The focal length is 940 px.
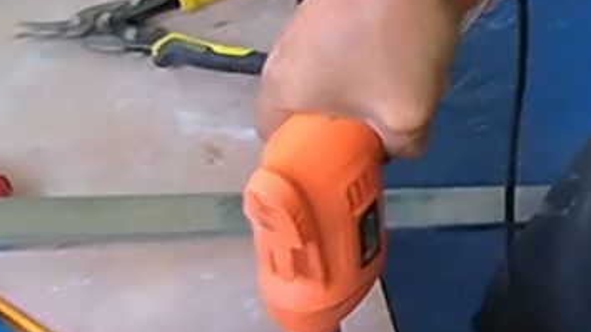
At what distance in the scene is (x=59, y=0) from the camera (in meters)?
0.88

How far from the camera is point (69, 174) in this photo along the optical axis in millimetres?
769

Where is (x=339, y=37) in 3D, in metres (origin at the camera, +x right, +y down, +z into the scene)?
(0.020, -0.058, 0.426)

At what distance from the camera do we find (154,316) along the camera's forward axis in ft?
2.24

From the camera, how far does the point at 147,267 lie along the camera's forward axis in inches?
27.63

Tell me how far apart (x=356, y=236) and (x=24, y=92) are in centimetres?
44.8

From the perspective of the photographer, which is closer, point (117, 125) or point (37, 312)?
point (37, 312)

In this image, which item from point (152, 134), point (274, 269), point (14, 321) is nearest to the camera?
point (274, 269)

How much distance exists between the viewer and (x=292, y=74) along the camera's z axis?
1.469 feet

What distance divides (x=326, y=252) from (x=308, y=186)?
0.05 m

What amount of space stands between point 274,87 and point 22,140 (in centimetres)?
40.0

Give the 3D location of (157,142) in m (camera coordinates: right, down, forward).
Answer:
(-0.114, -0.019, 0.787)

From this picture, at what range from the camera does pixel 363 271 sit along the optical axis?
20.14 inches

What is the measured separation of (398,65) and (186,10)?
0.48 m

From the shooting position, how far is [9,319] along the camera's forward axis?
0.68 metres

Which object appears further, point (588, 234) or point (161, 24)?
point (161, 24)

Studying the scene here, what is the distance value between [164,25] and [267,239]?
0.44 meters

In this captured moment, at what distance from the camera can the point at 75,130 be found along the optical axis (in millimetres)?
798

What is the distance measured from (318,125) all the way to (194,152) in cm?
34.6

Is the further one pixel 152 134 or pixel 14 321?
pixel 152 134

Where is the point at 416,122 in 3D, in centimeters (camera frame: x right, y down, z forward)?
(5.5, -2.0, 43.2)

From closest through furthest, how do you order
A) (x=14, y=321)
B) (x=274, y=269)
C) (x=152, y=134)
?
1. (x=274, y=269)
2. (x=14, y=321)
3. (x=152, y=134)

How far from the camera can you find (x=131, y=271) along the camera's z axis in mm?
702
